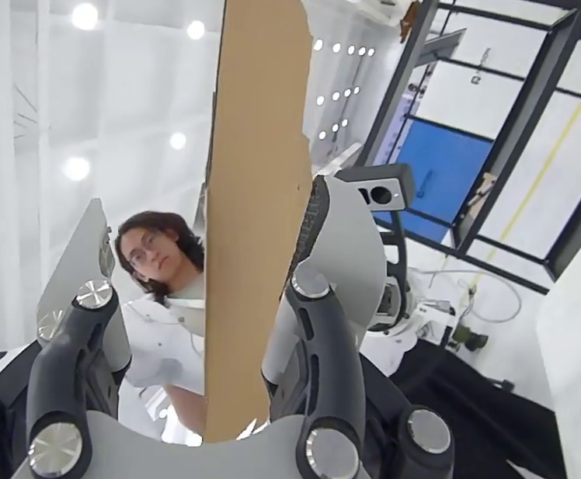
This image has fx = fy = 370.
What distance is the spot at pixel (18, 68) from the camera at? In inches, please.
106.7 inches.
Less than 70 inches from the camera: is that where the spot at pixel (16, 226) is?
Nope.
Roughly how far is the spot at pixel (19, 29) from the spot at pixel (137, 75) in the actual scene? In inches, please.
48.1 inches.
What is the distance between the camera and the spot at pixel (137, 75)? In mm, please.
3637 millimetres.
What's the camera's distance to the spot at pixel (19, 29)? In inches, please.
102.5 inches.
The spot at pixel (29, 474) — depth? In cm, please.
5.3 centimetres.
